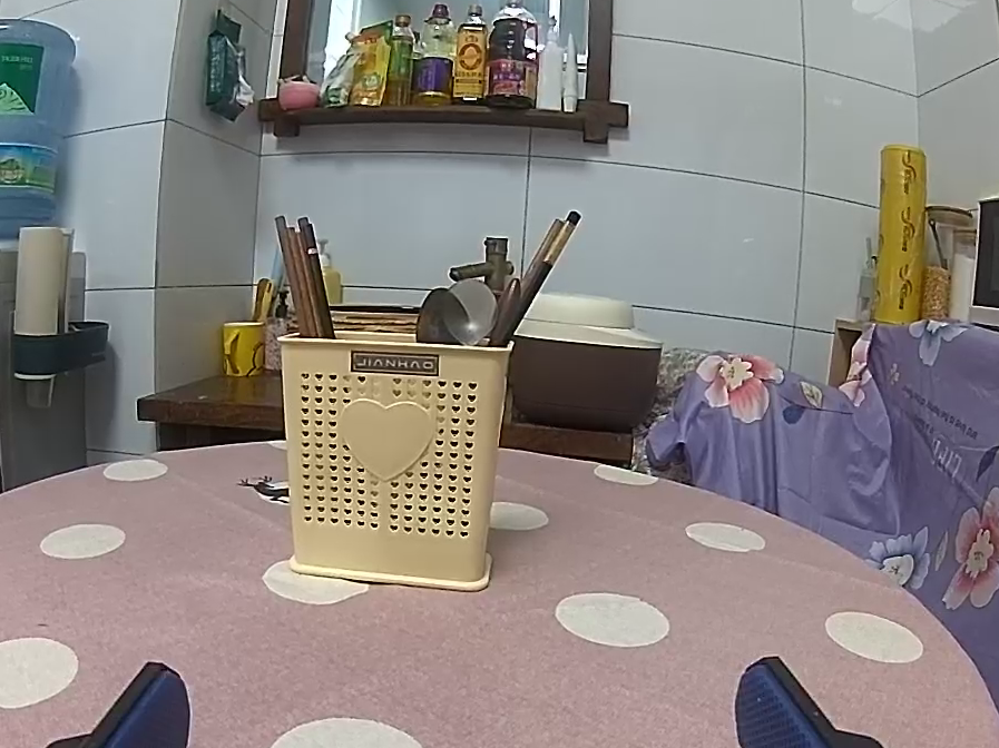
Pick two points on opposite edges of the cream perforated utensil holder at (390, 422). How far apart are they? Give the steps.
Actual size ≈ 13.1 cm
Opposite edges: (289, 453), (495, 470)
Size in pixels = √((495 − 289)² + (470 − 453)²) = 207 px
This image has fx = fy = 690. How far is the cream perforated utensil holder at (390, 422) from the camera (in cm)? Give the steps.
Distance from the camera = focal length × actual size ÷ size in pixels = 690 × 13.1 ÷ 207 = 43.7 cm
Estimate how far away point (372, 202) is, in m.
1.382
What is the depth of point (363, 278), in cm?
142.4
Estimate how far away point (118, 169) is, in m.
1.022
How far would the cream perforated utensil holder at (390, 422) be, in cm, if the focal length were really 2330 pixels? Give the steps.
Distance from the camera = focal length × actual size ÷ size in pixels = 2330 × 13.1 ÷ 207 = 147.5 cm
